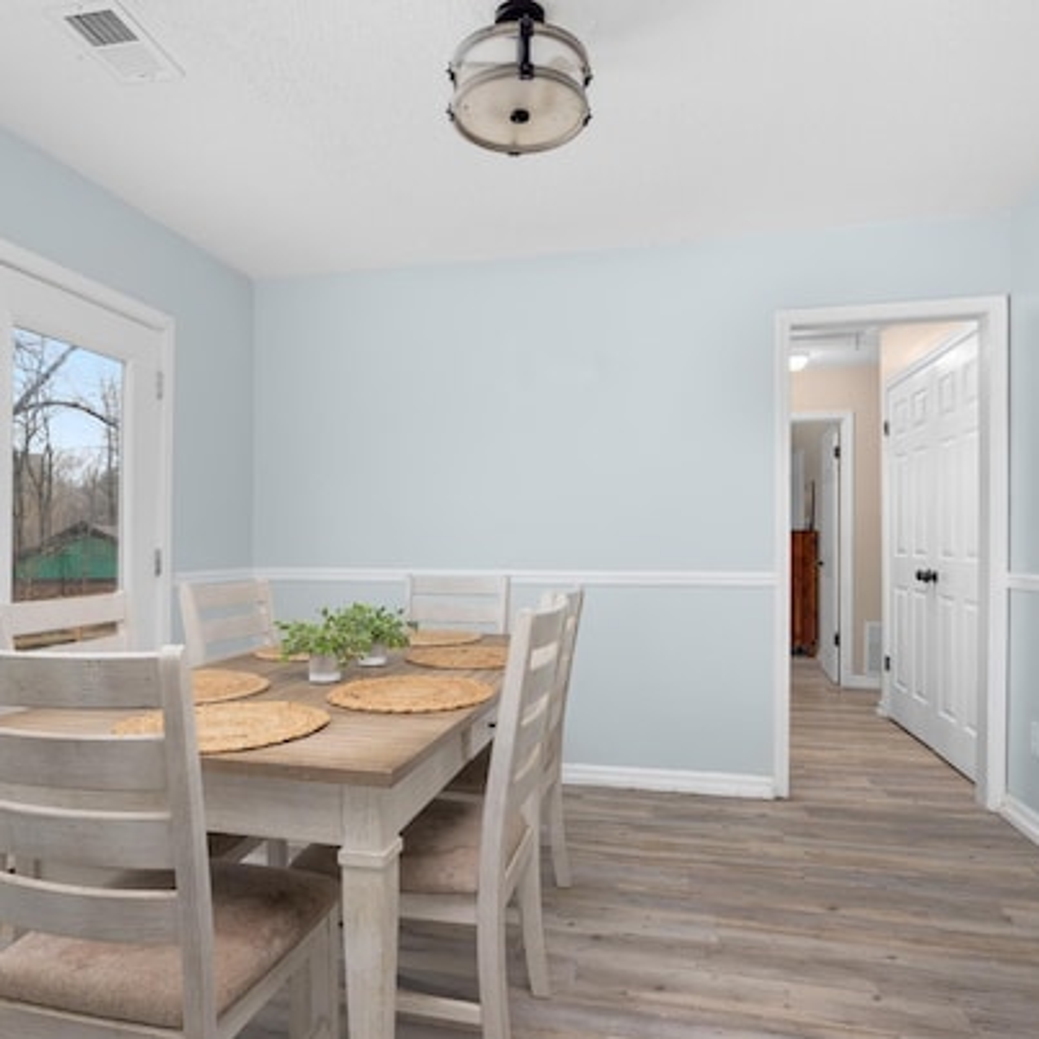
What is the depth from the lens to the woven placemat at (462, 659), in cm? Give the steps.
Edge pixels: (406, 657), (506, 657)
Real size parallel to the image plane: about 28.0 cm
Size in the image = 506 - 406 = 100 px
Focal length: about 750 px
Distance = focal length * real size / size in the image = 750 * 28.0 / 100 = 210.0 cm
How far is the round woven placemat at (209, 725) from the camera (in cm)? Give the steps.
Edge pixels: (117, 734), (329, 714)
Real size parallel to the image plane: about 38.6 cm
Size in the image = sqrt((329 - 117)^2 + (734 - 714)^2) = 213 px
Distance = focal length * real size / size in the image = 750 * 38.6 / 213 = 135.9 cm
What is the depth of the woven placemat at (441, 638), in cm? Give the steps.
Edge pixels: (409, 638), (481, 638)
Real size parallel to the image plane: about 23.3 cm
Size in the image = 481 - 409 = 72 px
Distance = focal length * real size / size in the image = 750 * 23.3 / 72 = 242.7 cm
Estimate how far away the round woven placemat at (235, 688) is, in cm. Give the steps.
Edge pixels: (192, 687), (269, 680)
Real size parallel to the image plane: about 17.7 cm
Size in the image = sqrt((269 - 192)^2 + (687 - 680)^2) = 77 px
Distance = focal length * real size / size in the image = 750 * 17.7 / 77 = 172.4 cm
